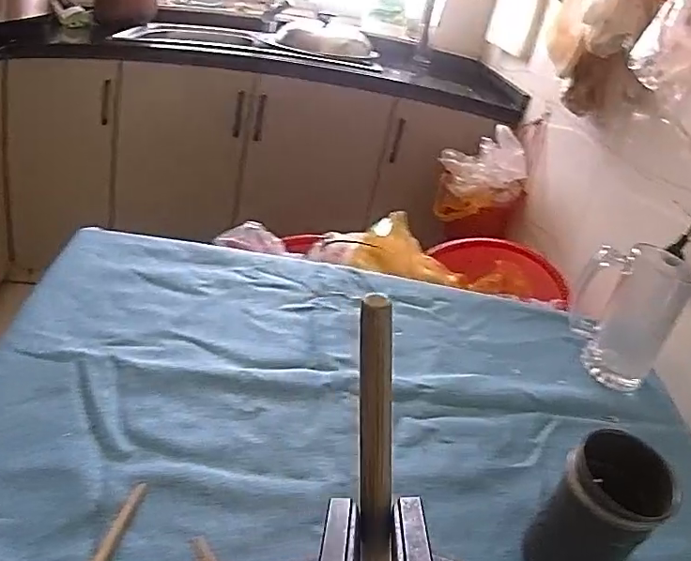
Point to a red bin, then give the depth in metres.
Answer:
(492, 265), 1.080 metres

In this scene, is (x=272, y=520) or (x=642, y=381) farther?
(x=642, y=381)

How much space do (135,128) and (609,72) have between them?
3.831 ft

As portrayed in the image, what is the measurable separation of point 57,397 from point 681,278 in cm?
61.3

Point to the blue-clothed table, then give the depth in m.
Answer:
[191, 398], 0.439 m

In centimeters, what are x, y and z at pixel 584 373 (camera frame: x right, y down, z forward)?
(26.3, 9.8, 59.2)

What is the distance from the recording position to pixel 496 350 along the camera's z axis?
0.593 meters

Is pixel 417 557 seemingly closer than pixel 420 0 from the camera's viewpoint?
Yes

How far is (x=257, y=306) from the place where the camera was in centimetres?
56.6

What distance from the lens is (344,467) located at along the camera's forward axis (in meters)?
0.412

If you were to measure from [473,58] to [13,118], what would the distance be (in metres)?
1.476

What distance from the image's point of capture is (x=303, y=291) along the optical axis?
608mm

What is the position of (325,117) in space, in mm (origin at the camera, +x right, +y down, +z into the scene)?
(-55, -430, 1478)

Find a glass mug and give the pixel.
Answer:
(633, 327)

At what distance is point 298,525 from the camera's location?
14.08 inches

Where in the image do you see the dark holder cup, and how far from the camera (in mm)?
(602,523), 304 mm

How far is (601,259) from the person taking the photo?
57.2cm

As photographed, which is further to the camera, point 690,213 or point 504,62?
point 504,62

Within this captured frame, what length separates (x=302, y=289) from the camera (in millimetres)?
611

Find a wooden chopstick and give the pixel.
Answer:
[375, 416]

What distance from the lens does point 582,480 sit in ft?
1.050

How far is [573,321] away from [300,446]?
417 millimetres
